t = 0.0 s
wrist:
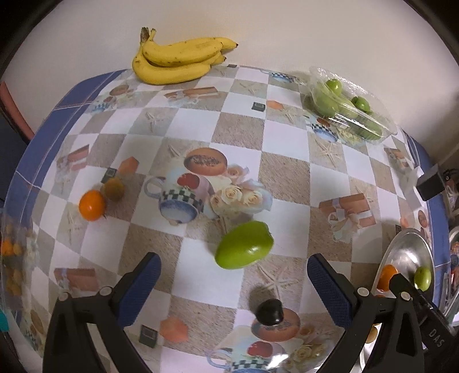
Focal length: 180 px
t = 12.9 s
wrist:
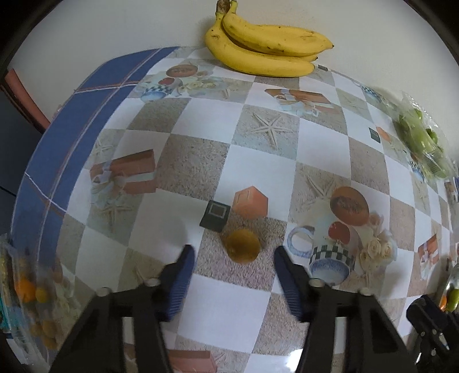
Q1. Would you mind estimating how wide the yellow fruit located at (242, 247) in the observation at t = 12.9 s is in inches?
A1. 1.0

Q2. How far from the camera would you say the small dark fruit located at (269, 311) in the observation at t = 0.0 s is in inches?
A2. 5.3

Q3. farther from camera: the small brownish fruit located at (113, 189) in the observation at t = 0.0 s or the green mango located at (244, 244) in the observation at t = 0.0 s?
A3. small brownish fruit

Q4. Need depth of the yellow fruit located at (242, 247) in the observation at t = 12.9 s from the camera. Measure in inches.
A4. 4.8

